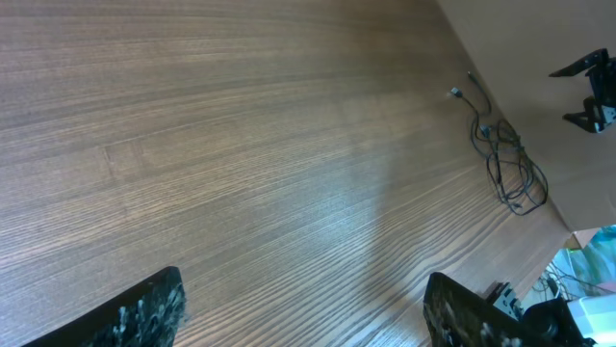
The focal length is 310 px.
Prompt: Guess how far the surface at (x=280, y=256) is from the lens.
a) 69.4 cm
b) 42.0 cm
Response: b

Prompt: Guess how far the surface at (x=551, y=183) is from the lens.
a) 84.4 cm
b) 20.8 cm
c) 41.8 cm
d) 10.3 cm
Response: a

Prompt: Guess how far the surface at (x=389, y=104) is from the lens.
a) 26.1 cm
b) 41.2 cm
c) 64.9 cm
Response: c

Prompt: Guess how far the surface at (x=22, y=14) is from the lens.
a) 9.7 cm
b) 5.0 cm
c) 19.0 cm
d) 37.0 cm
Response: d

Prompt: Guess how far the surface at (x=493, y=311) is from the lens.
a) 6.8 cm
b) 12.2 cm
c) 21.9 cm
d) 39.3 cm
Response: a

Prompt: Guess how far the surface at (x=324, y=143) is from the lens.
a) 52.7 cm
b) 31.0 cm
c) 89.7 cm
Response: a

